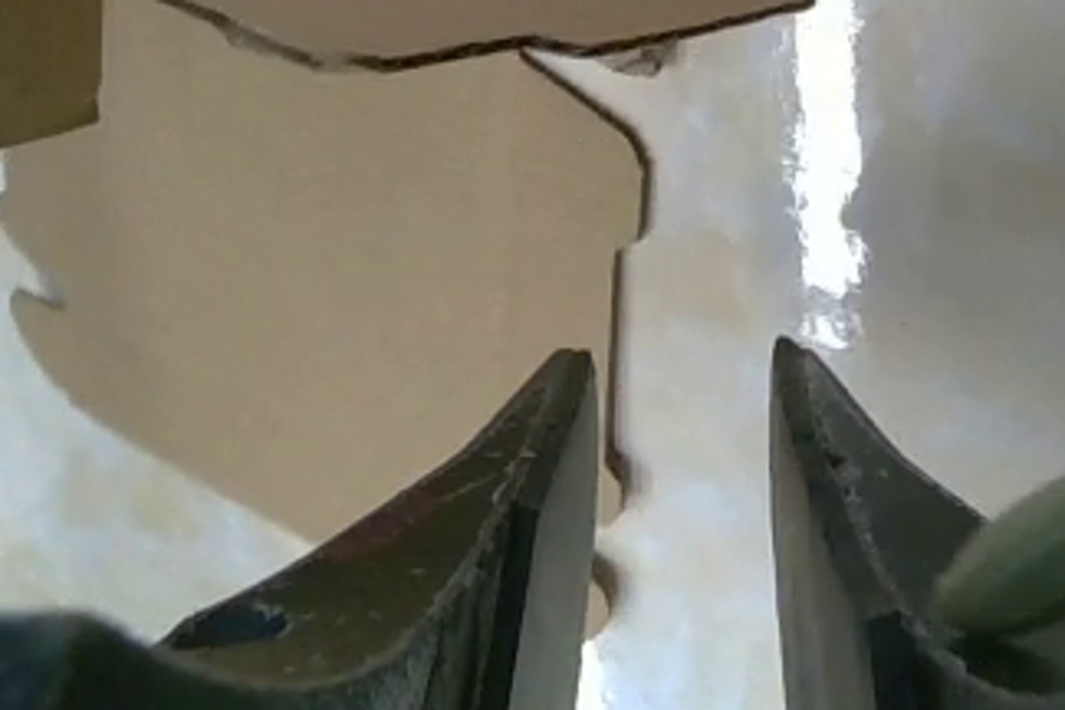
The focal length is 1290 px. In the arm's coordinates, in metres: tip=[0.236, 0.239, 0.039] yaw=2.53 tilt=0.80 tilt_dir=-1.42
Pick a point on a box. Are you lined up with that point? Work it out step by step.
Box: pixel (310, 208)
Where the gripper would land if it went straight down: (805, 302)
Error right in the picture ≈ -0.093 m
Error up in the picture ≈ -0.004 m
Picture right, in the arm's axes = (cos(yaw), sin(yaw)) = (cos(2.53), sin(2.53)) = (-0.819, 0.574)
Picture up, in the arm's axes = (-sin(yaw), cos(yaw)) = (-0.574, -0.819)
Move = error right * picture right + error up * picture up = -0.093 * (-0.819, 0.574) + (-0.004) * (-0.574, -0.819) = (0.078, -0.050) m
New position = tip + move = (0.236, 0.239) + (0.078, -0.050) = (0.314, 0.189) m
Distance to move = sqrt(0.078^2 + (-0.050)^2) = 0.093 m
Lined up (within 0.02 m)? 0.093 >= 0.02, so no
